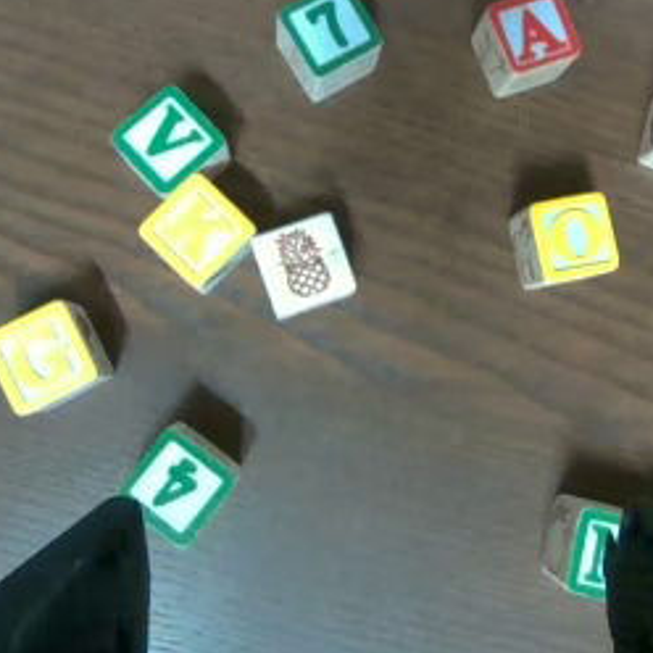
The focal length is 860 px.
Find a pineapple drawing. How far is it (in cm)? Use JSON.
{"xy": [298, 248], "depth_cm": 30.2}
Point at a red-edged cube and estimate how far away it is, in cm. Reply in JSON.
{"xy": [527, 43], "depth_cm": 32.3}
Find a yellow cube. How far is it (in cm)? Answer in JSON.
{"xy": [198, 233], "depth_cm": 30.0}
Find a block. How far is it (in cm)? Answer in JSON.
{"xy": [46, 354], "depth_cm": 28.9}
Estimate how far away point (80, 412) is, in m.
0.316
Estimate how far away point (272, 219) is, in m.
0.333
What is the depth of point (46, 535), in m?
0.309
